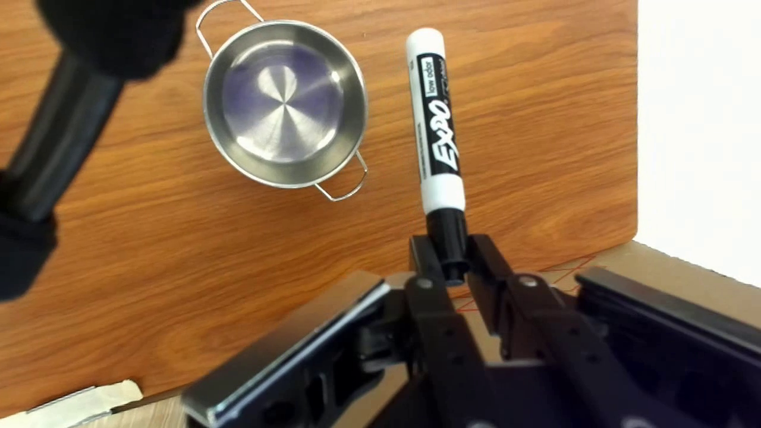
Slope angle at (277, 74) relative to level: 27 deg
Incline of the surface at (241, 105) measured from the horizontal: 39 deg
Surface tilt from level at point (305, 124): 3 deg
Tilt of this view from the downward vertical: 21 deg
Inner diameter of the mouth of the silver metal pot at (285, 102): 0.092 m
